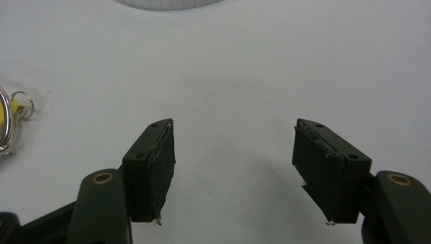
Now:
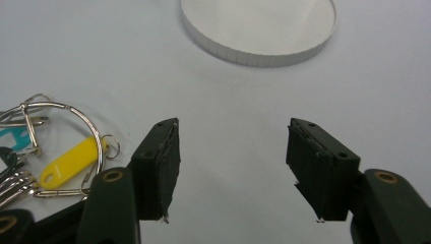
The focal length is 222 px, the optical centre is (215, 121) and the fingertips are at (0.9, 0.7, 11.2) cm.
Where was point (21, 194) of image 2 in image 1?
out of view
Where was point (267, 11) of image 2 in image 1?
out of view
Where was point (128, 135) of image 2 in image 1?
[48, 94]
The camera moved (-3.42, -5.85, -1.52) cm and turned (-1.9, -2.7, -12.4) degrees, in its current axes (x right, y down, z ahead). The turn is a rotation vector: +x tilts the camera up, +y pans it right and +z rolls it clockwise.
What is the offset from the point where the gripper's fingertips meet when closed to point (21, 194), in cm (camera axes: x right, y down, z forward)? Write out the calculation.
Same point in image 1: out of view, so can't triangulate
Depth by eye ~ 14.1 cm
Right of the camera = (x - centre x) * depth / focal length = (21 - 215) * 14.1 / 222 = -12.3 cm
Down from the camera = (y - centre y) * depth / focal length = (194 - 121) * 14.1 / 222 = 4.6 cm
From the fingertips = (right, down, depth) - fingertips = (-12.3, 4.6, 14.1) - (0.9, 0.7, 11.2) = (-13.2, 3.9, 2.9) cm
Between the fingers? no
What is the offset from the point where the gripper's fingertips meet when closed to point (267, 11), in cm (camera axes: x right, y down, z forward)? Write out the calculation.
Same point in image 1: out of view, so can't triangulate
Depth by eye ~ 23.1 cm
Right of the camera ~ 5.5 cm
Down from the camera ~ -11.6 cm
From the fingertips = (right, down, depth) - fingertips = (5.5, -11.6, 23.1) - (0.9, 0.7, 11.2) = (4.6, -12.3, 11.9) cm
Between the fingers? no
